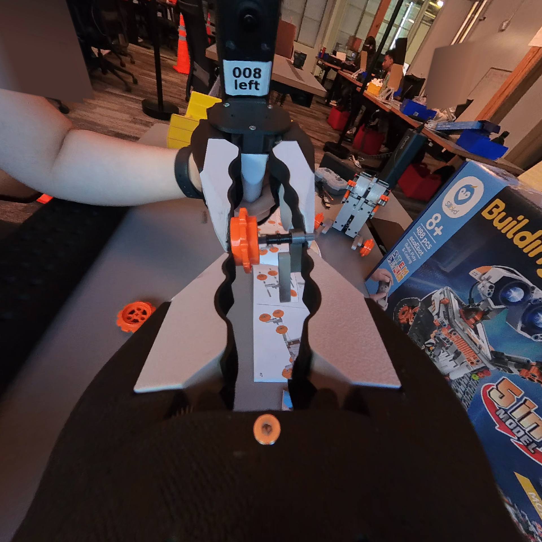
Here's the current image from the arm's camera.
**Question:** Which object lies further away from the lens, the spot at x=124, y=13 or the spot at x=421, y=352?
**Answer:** the spot at x=124, y=13

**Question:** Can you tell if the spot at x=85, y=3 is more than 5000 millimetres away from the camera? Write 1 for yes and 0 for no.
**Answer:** 0

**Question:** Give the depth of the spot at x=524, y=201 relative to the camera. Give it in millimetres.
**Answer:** 202 millimetres

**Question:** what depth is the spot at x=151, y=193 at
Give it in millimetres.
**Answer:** 320 millimetres

